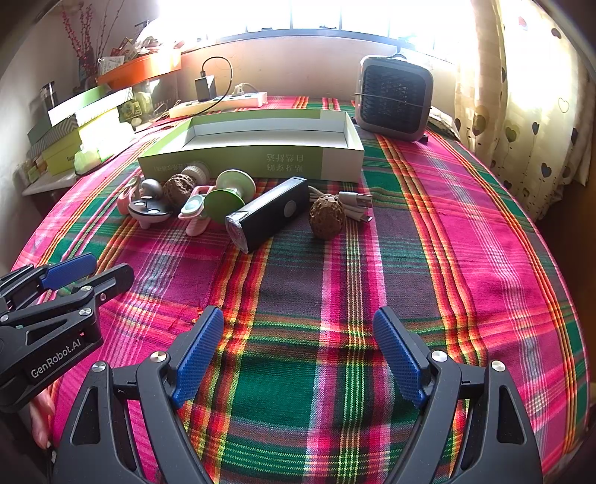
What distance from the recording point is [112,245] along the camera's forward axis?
0.157m

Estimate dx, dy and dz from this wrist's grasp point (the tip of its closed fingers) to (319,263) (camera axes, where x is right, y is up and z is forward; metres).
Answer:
(0.013, 0.028, 0.016)

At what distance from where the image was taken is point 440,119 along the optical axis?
1.165 ft

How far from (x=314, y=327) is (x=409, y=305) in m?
0.059

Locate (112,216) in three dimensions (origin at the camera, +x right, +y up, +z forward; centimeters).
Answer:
(-19.8, 3.6, 18.7)

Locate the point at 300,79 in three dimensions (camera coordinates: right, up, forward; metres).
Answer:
(0.011, 0.491, 0.530)

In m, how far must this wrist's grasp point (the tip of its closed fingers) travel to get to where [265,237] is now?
0.055

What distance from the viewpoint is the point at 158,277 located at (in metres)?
0.136

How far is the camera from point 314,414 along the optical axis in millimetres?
84

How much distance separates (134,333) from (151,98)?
692 mm

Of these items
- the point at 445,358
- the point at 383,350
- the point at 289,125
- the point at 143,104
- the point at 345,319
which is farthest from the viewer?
the point at 143,104

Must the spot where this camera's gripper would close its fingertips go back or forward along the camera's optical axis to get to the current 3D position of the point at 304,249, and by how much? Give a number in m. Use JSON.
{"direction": "forward", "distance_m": 0.024}

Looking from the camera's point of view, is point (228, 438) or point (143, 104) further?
point (143, 104)

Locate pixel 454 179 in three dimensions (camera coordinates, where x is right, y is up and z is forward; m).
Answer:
(0.199, 0.089, 0.230)

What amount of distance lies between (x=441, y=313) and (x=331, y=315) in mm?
70

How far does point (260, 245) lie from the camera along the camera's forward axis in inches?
6.11

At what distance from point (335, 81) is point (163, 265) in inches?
25.62

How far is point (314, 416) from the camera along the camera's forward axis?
84 millimetres

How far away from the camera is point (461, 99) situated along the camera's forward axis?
359mm

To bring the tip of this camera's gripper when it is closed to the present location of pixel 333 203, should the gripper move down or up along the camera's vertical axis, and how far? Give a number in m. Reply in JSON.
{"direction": "up", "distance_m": 0.065}

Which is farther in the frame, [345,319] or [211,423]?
[345,319]

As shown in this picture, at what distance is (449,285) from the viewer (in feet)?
0.427

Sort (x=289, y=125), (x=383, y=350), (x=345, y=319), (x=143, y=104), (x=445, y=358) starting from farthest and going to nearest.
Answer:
(x=143, y=104)
(x=289, y=125)
(x=345, y=319)
(x=383, y=350)
(x=445, y=358)

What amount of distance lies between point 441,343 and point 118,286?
20.2cm

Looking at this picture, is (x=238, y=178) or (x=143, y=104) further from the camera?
(x=143, y=104)

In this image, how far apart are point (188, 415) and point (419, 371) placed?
103 millimetres

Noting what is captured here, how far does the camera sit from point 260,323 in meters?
0.117
